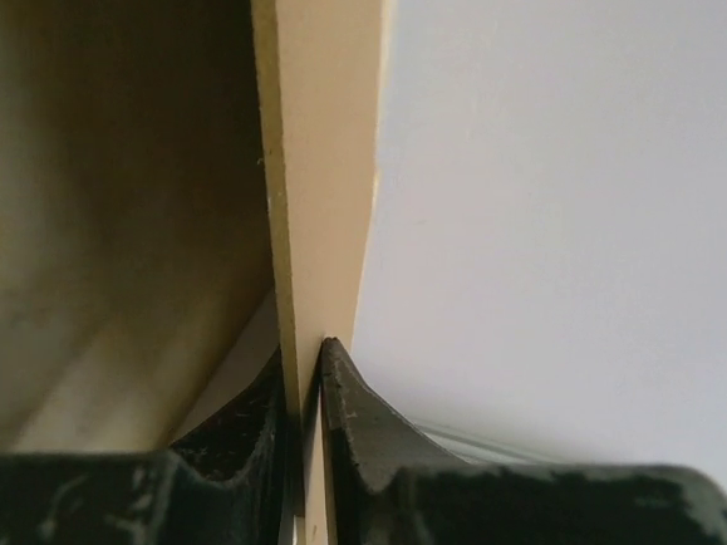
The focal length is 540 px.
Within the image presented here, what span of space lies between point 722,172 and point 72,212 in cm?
56.9

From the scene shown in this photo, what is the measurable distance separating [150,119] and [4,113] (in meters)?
0.050

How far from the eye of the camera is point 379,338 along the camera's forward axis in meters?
0.754

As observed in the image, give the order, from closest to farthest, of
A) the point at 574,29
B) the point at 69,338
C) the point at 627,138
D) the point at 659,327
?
the point at 69,338, the point at 574,29, the point at 627,138, the point at 659,327

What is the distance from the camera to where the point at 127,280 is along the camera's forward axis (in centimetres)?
14.8

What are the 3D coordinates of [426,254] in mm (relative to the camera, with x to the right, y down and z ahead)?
(73, -21, 649)

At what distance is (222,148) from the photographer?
191mm

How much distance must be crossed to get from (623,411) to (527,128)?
0.420 meters

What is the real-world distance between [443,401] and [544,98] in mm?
456

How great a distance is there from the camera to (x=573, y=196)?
56.6 centimetres

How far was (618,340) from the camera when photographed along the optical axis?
0.666m

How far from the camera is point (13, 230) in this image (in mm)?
102

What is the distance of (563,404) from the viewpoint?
75.5 cm

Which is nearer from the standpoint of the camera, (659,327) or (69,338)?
(69,338)

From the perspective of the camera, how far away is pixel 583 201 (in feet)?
1.857

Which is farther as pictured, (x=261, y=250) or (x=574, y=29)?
(x=574, y=29)

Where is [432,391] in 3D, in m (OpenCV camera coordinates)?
(0.098, 0.172, 0.796)

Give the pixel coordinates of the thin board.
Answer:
(319,156)
